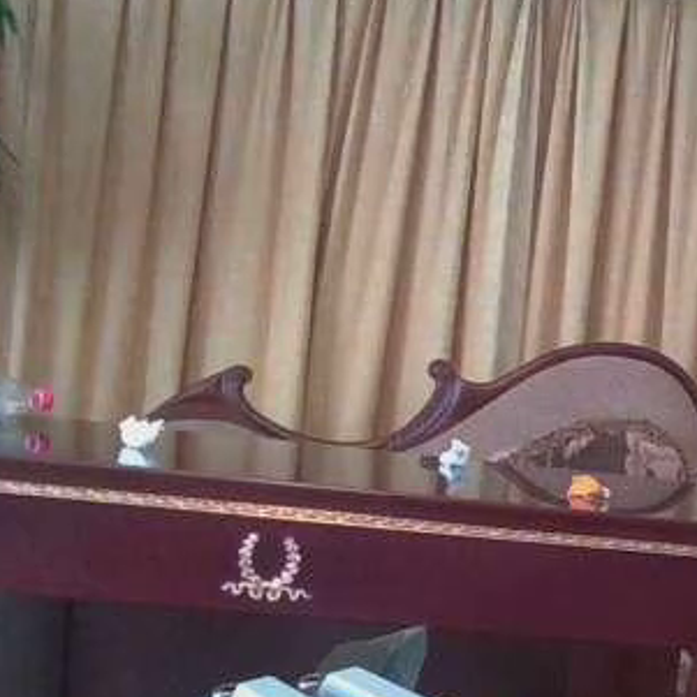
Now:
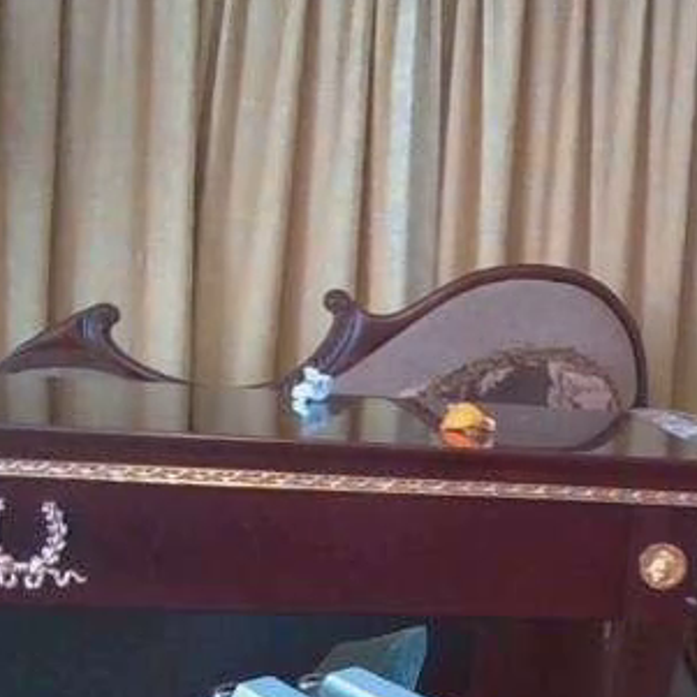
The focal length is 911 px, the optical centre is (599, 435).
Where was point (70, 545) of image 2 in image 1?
[302, 570]
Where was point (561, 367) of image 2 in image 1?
[637, 436]
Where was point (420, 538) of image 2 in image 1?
[555, 577]
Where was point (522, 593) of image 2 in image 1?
[629, 624]
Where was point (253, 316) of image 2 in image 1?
[359, 378]
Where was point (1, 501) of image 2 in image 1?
[257, 535]
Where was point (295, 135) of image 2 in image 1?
[405, 220]
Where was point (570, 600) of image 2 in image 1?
[665, 632]
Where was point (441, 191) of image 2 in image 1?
[530, 271]
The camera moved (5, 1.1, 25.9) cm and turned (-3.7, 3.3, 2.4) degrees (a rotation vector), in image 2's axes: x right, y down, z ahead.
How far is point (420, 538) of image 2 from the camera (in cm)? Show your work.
In image 1: (555, 577)
Lens distortion: small
Without the rotation = (555, 577) rotated by (3.7, -3.3, -2.4) degrees = (508, 521)
Shift in x = 508 − 420 = 88 px
Pixels from centre = 508 − 599 = -91 px
Depth = (focal length × move right − pixels from centre × move ahead) / shift = (911 × 5 − (-91) × 25.9) / 88 = (4555 − (-2356.9)) / 88 = 6911.9 / 88 = 78.5 cm
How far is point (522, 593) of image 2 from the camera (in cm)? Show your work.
In image 1: (629, 624)
Lens distortion: small
Without the rotation = (629, 624) rotated by (3.7, -3.3, -2.4) degrees = (583, 563)
Shift in x = 583 − 522 = 61 px
Pixels from centre = 583 − 599 = -16 px
Depth = (focal length × move right − pixels from centre × move ahead) / shift = (911 × 5 − (-16) × 25.9) / 61 = (4555 − (-414.4)) / 61 = 4969.4 / 61 = 81.5 cm
